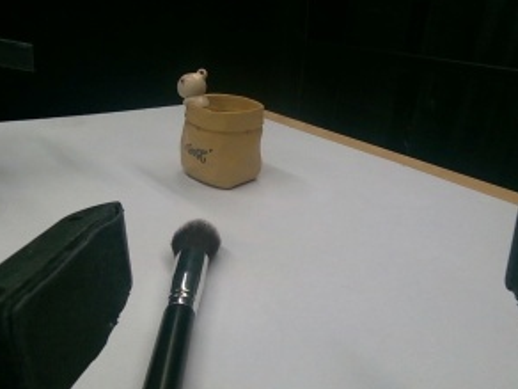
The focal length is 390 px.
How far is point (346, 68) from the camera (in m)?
1.560
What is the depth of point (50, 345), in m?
0.054
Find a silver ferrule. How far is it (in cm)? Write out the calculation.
Position in the image: (192, 261)
Edges: (174, 276), (202, 281)
Apparent span = sqrt((202 - 174)^2 + (281 - 276)^2) = 28 px
Real span ≈ 1.6 cm
Depth = focal length * real span / apparent span = 390 * 1.6 / 28 = 22.3 cm
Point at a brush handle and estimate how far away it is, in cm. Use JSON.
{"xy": [164, 384], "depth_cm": 16.1}
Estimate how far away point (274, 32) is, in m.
1.334
